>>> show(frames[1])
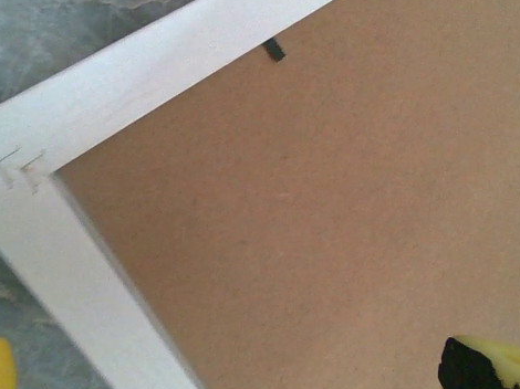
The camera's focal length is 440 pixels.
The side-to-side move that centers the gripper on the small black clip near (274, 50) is 0.015 m to the right.
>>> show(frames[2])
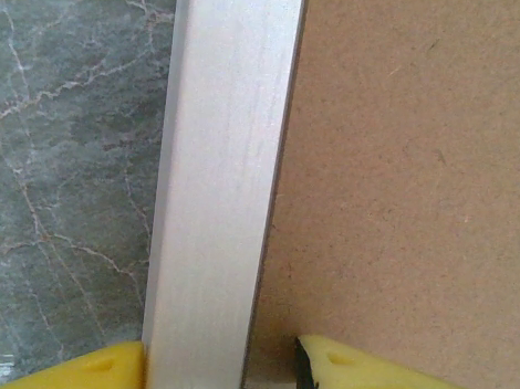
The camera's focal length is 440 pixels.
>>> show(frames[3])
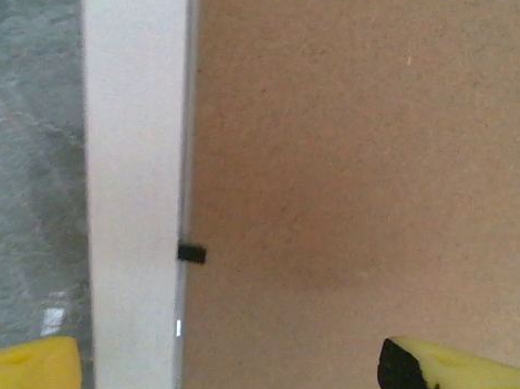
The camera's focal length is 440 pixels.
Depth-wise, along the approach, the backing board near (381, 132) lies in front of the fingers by 0.040 m.
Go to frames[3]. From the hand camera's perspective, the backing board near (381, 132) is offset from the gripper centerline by 0.039 m up.
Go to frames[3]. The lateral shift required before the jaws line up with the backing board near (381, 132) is 0.040 m to the right.
